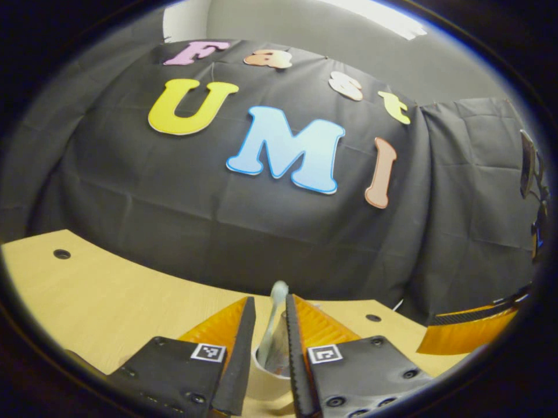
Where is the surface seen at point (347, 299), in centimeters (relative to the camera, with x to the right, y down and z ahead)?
(31.1, 45.5, 69.8)

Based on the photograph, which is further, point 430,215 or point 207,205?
point 430,215

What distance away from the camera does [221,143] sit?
2.060ft

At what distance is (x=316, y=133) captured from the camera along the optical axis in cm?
69.2

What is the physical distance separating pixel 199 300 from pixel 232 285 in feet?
0.737

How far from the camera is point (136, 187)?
52.2 centimetres

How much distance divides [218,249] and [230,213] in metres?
0.145

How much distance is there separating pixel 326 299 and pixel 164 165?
2.849ft

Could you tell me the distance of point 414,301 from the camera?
65.8cm

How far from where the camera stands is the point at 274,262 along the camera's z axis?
2.079 ft

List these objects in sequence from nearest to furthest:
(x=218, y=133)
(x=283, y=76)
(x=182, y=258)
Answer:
1. (x=182, y=258)
2. (x=218, y=133)
3. (x=283, y=76)

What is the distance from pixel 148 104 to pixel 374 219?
3.808 ft

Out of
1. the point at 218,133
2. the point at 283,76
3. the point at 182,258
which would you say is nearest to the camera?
the point at 182,258

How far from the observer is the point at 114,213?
48.3 centimetres

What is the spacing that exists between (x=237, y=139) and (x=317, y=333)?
27.67 inches

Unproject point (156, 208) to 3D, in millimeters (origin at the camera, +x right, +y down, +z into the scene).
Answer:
(-423, -6, 544)

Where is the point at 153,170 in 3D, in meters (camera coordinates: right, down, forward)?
(-0.449, -0.159, 0.547)

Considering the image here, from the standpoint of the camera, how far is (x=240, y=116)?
0.654 meters

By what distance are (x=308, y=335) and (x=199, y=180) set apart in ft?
2.056

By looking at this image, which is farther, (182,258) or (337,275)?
(337,275)

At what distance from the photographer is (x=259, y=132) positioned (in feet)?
2.158

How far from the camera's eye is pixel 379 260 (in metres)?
0.736
